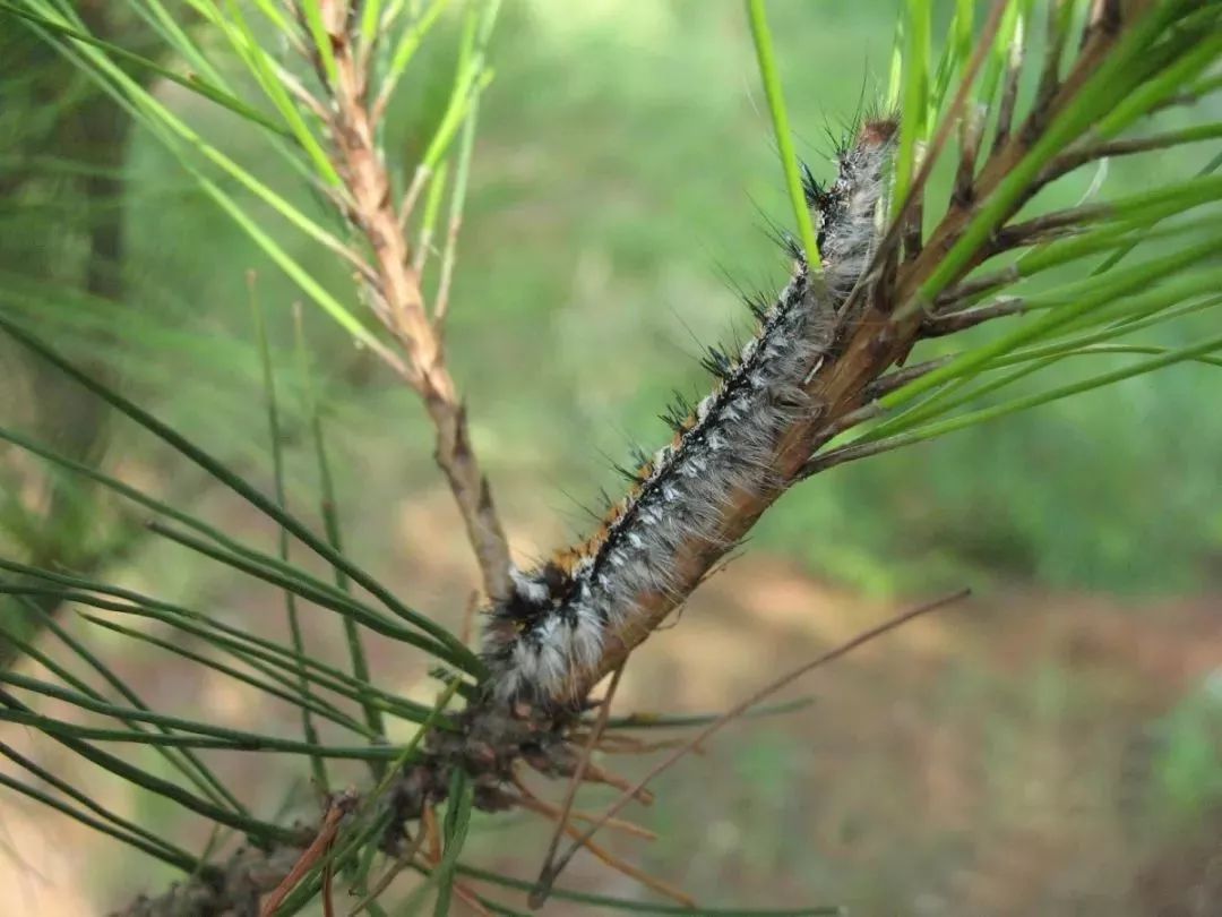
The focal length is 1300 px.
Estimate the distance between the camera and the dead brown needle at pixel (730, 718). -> Roughly 4.7in from the viewpoint.
